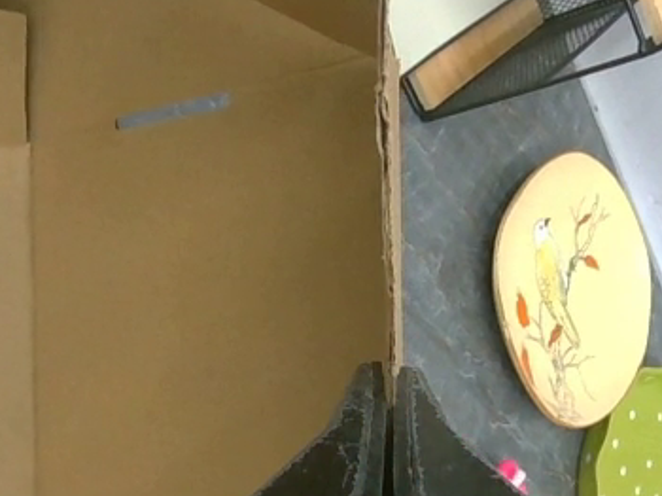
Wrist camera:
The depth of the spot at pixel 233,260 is 22 cm.
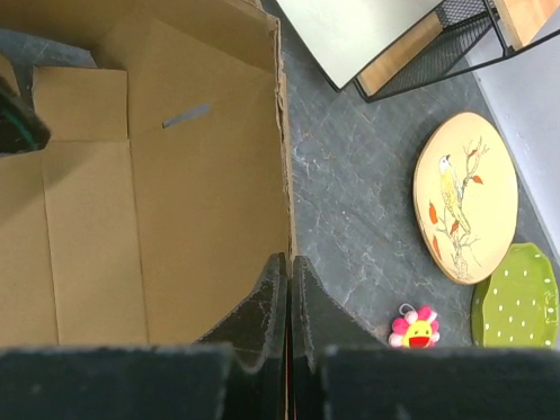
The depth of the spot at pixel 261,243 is 19 cm.
